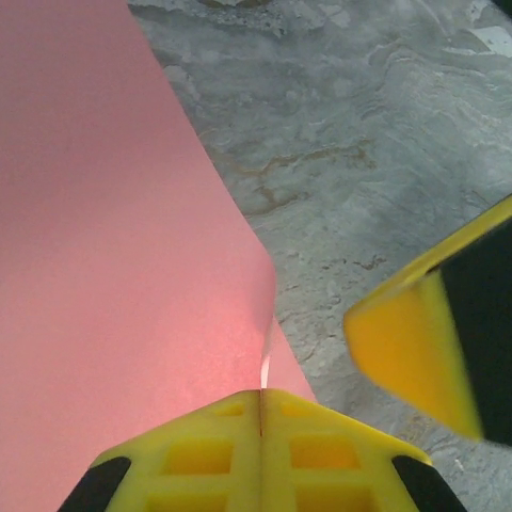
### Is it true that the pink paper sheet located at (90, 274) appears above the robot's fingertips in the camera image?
Yes.

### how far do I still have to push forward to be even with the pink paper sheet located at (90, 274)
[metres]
0.049

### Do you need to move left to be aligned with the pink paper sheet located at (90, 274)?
Yes.

